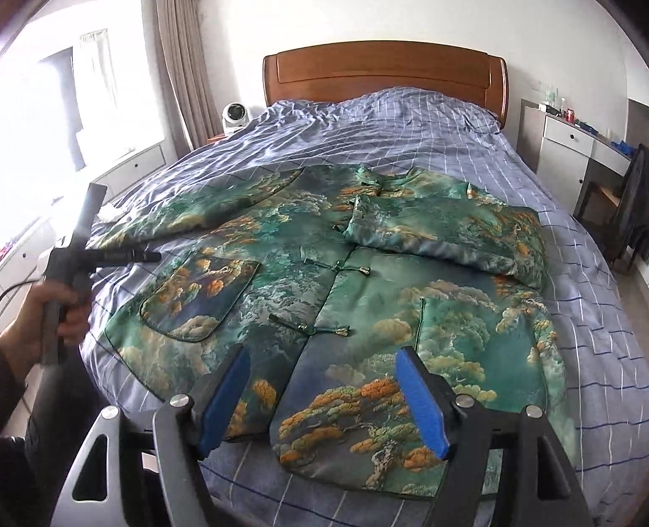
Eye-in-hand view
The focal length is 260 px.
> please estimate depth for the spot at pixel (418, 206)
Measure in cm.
~41.2 cm.
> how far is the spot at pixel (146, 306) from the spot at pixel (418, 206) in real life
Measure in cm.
~44.4 cm.
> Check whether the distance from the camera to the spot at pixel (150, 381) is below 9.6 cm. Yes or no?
No.
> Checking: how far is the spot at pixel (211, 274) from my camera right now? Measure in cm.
~33.3 cm.
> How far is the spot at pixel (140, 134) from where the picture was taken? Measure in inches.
~75.7 in.
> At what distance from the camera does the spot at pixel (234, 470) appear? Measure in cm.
~17.5 cm.
